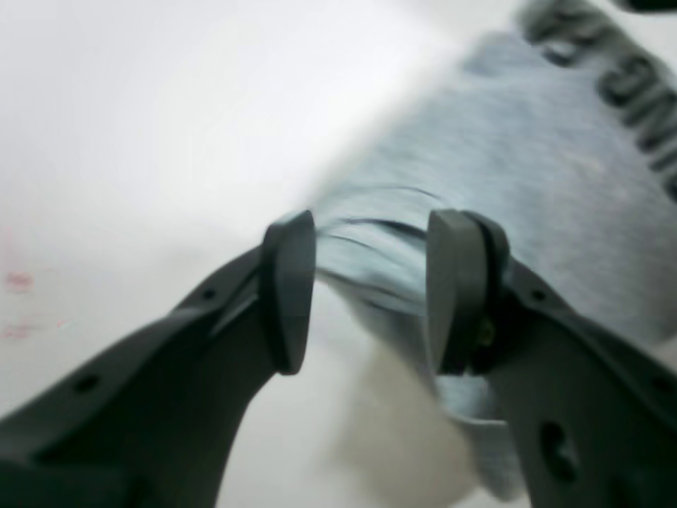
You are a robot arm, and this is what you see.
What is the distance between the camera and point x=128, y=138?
approximately 12.2 in
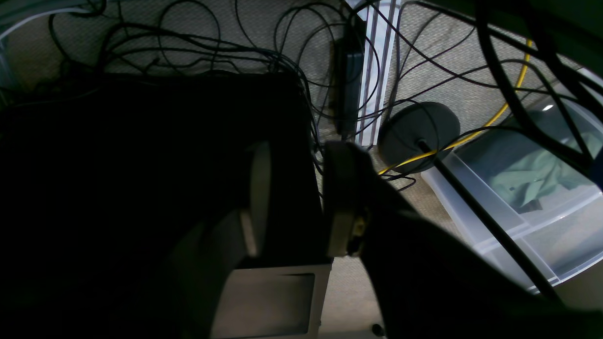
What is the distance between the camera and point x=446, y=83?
approximately 26.3 in
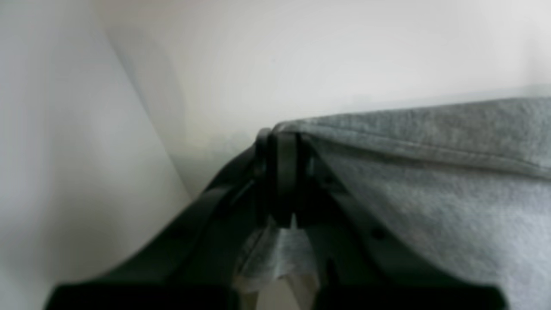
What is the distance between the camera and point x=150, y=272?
approximately 2.0 in
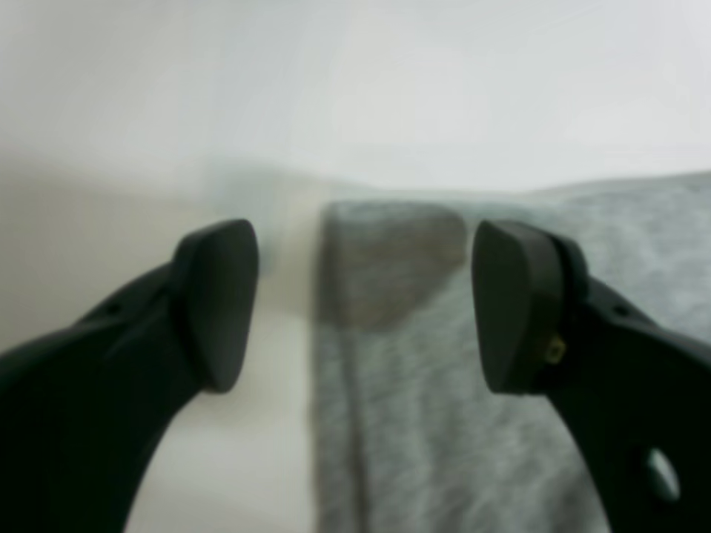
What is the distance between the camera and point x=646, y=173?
approximately 5.1 in
